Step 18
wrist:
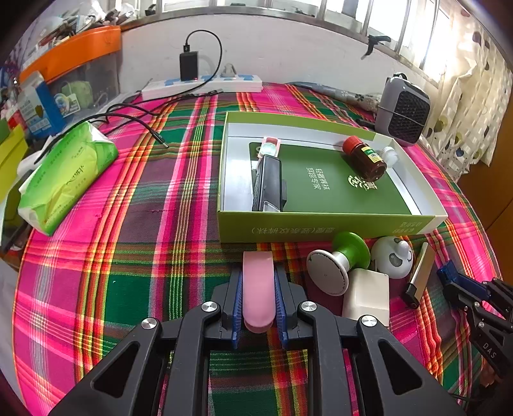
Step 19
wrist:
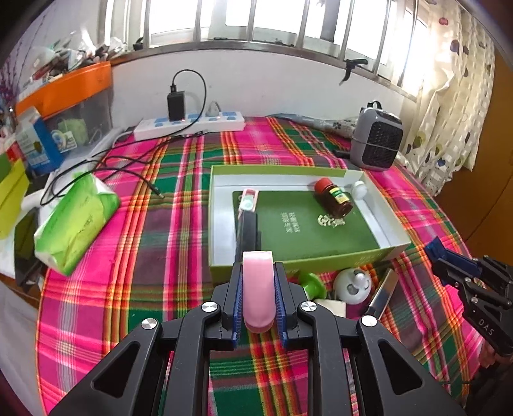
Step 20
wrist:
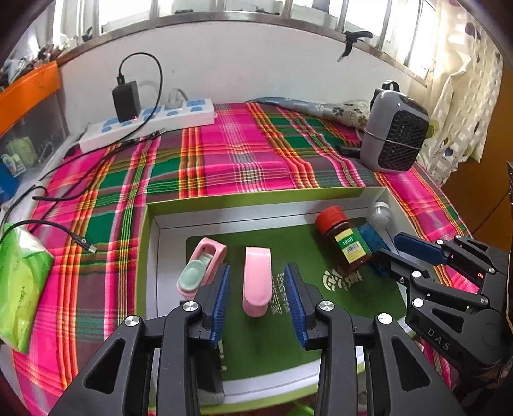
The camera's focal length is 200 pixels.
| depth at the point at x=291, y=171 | 228 mm |
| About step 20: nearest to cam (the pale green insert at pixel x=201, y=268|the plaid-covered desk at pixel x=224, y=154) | the pale green insert |
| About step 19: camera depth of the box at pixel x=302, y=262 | 166 mm |
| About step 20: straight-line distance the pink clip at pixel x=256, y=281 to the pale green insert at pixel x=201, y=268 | 37 mm |
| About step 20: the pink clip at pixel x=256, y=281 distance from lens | 122 mm |
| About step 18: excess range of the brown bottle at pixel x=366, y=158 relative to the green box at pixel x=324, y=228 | 56 mm |
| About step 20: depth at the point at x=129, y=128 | 250 mm |
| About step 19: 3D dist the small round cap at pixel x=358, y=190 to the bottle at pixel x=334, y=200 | 72 mm |
